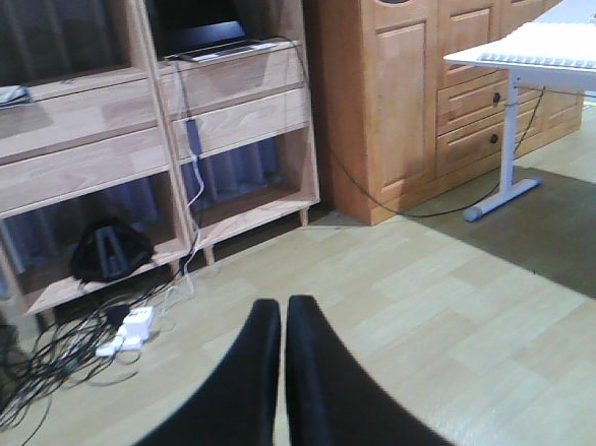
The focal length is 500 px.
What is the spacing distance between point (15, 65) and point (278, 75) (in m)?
0.889

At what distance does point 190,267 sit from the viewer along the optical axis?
6.449 feet

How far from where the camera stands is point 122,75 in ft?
4.997

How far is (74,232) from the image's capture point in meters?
1.957

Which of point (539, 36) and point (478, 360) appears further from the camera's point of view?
point (539, 36)

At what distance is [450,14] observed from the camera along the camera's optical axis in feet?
6.464

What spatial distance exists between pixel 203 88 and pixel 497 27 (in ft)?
4.362

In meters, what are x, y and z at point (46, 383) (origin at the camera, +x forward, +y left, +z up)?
(1.480, 0.735, -0.469)

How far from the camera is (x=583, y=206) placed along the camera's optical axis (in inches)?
81.19

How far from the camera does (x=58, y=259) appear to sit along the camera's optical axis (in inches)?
74.12

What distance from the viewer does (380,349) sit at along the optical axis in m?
1.461

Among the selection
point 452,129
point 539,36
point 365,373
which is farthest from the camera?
point 452,129

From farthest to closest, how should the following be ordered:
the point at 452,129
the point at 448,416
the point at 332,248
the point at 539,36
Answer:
the point at 452,129 → the point at 332,248 → the point at 539,36 → the point at 448,416

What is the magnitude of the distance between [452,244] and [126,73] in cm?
129.3

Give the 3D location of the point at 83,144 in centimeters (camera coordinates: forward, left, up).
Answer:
(152.5, 65.5, 24.0)

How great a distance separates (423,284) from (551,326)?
39.1cm

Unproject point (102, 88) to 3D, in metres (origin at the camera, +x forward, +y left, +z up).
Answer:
(1.501, 0.591, 0.405)

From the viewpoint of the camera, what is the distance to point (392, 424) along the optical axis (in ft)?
0.232

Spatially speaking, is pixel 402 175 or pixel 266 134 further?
pixel 402 175

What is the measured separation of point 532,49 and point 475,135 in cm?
71.9

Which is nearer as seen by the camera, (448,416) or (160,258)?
(448,416)

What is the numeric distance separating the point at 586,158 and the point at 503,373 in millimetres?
1577

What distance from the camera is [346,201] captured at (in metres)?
2.190
